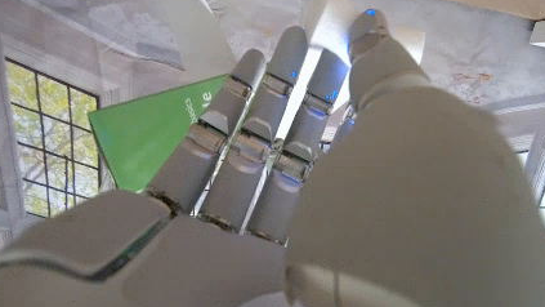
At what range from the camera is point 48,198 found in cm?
61.9

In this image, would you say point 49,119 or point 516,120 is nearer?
point 49,119

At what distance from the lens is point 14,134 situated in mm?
580

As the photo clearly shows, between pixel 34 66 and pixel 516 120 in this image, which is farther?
pixel 516 120

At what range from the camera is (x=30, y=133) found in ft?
1.902

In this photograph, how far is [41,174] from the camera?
60.4cm

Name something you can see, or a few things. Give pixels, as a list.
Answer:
- green box [161,129]

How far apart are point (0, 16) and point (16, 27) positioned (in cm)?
2.7

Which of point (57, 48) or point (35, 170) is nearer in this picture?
point (57, 48)

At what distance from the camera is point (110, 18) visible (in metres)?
0.534

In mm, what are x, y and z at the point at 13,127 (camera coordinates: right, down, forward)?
(-508, -46, 575)

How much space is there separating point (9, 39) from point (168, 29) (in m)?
0.277

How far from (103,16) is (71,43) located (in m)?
0.076

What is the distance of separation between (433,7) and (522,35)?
23.3 centimetres

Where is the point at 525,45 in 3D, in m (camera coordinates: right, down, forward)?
(0.578, -0.225, 0.659)

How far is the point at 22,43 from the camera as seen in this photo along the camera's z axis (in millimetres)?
534

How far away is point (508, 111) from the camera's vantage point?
27.16 inches

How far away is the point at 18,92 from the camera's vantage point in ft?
1.827
